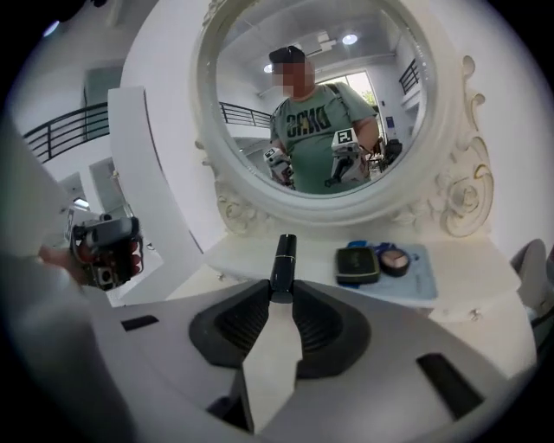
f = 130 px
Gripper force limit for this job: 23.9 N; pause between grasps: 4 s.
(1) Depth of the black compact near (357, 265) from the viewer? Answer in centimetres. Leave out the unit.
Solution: 17.5
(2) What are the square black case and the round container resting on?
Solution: They are resting on a light blue mat on the white vanity.
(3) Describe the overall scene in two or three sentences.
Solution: A gripper holds a slim black cylindrical item in front of a white vanity with an ornate framed mirror. Small cosmetic-like items rest on a light blue mat on the vanity. The mirror reflects a person in a cap and a green T-shirt holding gripper devices.
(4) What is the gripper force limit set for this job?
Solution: 23.9 N
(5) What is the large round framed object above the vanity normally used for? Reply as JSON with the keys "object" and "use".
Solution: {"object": "mirror", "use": "seeing one's reflection, for example while grooming or applying makeup"}
